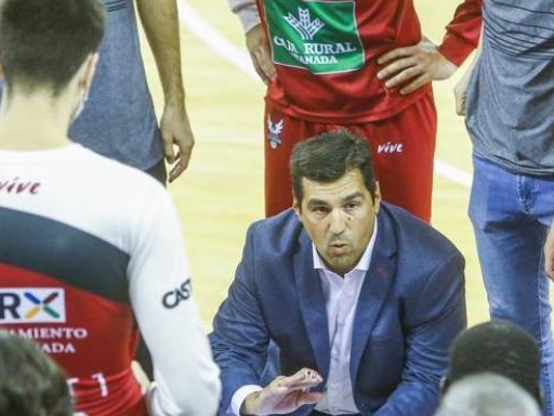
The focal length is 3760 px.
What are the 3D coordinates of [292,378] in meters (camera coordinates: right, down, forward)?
(0.05, 0.50, 11.05)

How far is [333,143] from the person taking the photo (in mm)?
11741

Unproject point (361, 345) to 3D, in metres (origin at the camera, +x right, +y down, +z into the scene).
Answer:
(0.27, 0.43, 11.76)

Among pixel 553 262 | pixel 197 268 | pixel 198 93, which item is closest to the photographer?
pixel 553 262

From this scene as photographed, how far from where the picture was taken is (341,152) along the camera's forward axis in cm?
1169

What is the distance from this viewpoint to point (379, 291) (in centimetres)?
1176

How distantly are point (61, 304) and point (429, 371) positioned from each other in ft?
11.5

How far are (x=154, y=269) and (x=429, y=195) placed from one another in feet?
17.6

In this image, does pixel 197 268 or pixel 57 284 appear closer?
pixel 57 284

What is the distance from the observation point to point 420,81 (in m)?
13.0

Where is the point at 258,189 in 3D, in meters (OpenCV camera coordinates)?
(-0.09, -0.09, 17.96)

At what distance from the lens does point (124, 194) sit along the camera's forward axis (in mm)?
8238

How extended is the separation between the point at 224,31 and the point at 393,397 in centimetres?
1022

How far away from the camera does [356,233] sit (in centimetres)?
1168

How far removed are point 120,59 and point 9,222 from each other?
14.0 ft

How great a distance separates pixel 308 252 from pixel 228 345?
0.39 metres

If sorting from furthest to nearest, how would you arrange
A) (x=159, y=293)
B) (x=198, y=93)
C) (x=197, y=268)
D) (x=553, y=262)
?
(x=198, y=93) > (x=197, y=268) > (x=553, y=262) > (x=159, y=293)

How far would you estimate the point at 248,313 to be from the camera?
12.0 metres

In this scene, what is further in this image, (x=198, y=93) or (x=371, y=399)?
(x=198, y=93)

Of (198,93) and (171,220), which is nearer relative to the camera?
(171,220)

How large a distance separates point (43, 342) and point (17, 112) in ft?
1.73

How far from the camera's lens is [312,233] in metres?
11.8

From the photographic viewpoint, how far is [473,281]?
1638 cm
